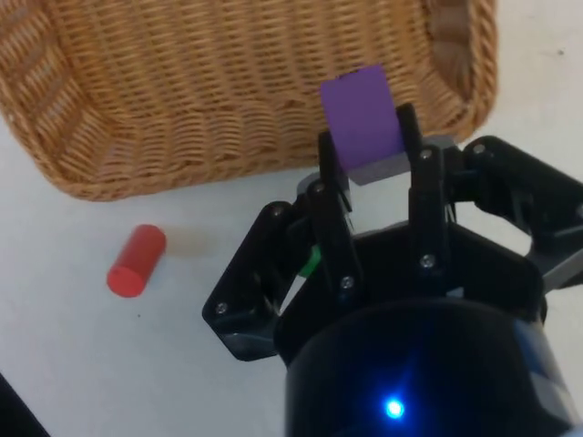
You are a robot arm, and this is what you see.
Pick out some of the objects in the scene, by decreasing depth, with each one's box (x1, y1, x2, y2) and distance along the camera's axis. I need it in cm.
- red cylinder: [107, 225, 166, 298], 42.2 cm
- wicker basket: [0, 0, 496, 200], 39.4 cm

